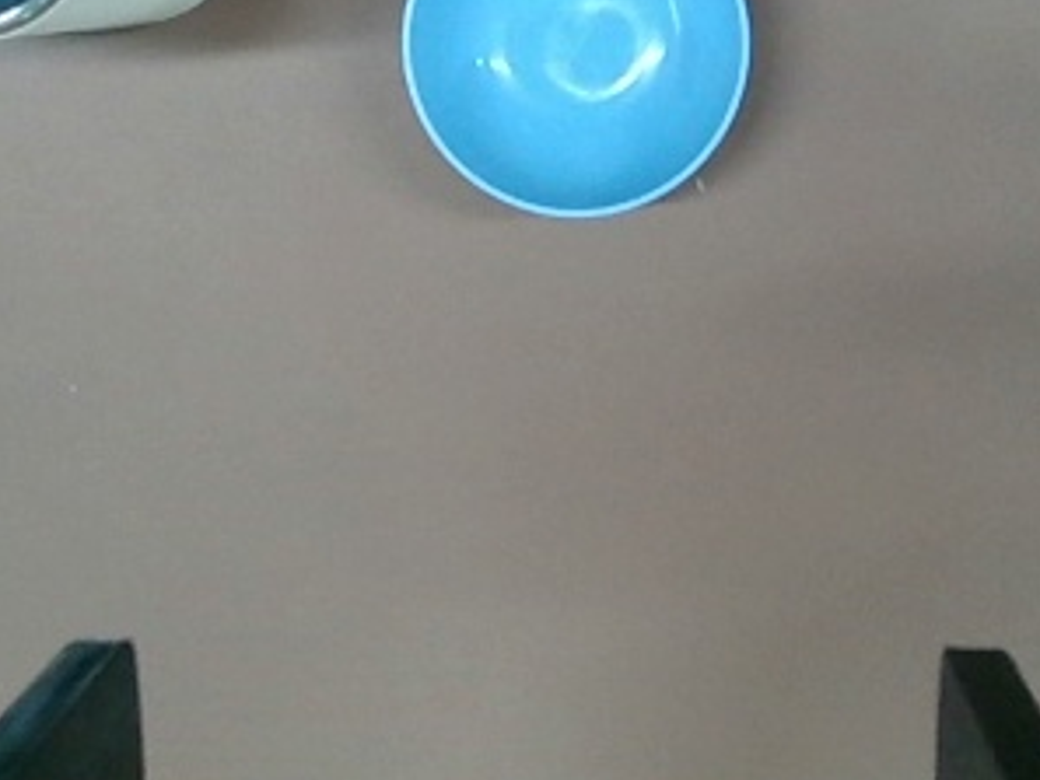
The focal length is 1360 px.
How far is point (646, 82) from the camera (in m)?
0.569
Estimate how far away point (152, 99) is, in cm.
58.6
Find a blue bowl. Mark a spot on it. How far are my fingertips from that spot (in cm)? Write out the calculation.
Where the fingertips would meet: at (538, 730), depth ≈ 16.4 cm
Blue bowl: at (579, 29), depth ≈ 57.2 cm
Ahead = object depth - fingertip depth = 57.2 - 16.4 = 40.8 cm
Right of the fingertips ≈ -0.8 cm
Down from the fingertips ≈ -14.2 cm
Total distance = √(ahead² + right² + down²) = √(40.8² + (-0.8)² + (-14.2)²) = 43.2 cm
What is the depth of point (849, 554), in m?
0.615
